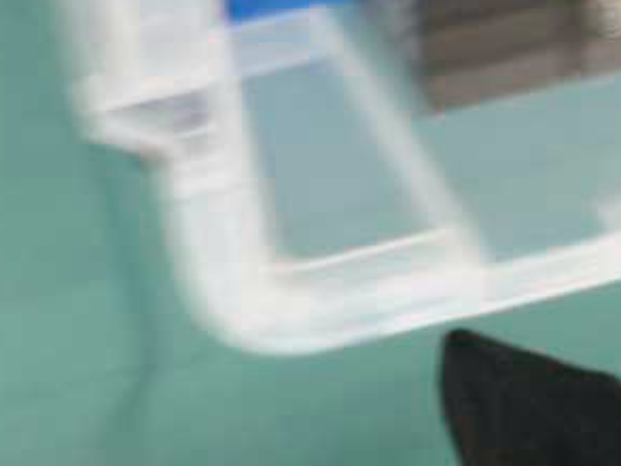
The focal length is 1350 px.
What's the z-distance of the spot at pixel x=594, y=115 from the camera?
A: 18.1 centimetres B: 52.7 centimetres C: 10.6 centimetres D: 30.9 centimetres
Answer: D
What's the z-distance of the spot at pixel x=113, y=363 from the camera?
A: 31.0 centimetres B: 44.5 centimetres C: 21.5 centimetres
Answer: B
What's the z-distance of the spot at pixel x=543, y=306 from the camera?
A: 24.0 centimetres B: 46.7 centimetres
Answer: B
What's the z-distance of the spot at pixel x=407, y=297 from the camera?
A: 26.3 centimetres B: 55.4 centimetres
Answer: A
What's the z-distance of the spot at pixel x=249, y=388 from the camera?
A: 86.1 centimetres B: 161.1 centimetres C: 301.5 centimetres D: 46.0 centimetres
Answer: D
